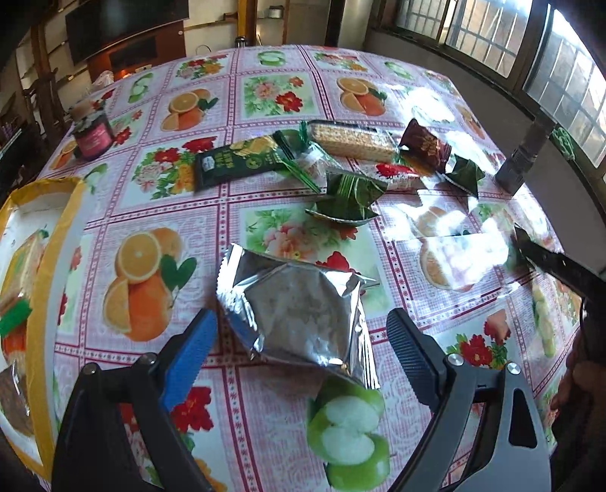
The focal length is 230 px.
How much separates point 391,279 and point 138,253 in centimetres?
19.2

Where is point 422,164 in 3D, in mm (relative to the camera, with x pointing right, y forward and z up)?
(144, 235, 101)

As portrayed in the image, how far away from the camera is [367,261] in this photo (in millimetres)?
163

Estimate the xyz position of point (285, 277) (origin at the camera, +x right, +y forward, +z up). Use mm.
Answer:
(-8, 128, -15)

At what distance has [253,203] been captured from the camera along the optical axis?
179mm

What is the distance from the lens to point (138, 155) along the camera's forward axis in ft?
0.686

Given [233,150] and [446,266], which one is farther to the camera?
[233,150]

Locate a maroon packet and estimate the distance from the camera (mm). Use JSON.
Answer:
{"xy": [426, 146], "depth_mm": 222}

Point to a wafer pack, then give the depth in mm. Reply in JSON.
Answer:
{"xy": [352, 142], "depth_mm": 207}

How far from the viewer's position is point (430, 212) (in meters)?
0.196

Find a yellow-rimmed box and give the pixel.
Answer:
(42, 265)

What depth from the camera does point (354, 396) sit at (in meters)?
0.115

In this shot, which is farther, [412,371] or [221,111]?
[221,111]

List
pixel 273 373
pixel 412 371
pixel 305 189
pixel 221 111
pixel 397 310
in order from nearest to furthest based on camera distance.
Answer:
pixel 412 371, pixel 397 310, pixel 273 373, pixel 305 189, pixel 221 111

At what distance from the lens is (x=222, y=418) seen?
102 mm

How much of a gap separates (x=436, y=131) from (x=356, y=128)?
0.506 feet

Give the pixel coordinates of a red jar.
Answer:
(93, 131)

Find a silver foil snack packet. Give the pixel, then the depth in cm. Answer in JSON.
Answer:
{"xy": [299, 307], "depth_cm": 11.9}

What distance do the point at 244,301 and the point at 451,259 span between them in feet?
0.557

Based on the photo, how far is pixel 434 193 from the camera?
0.697ft

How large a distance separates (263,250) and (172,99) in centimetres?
29.2

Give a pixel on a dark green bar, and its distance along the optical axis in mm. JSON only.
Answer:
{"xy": [239, 159], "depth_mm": 191}

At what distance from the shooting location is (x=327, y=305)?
12.0cm
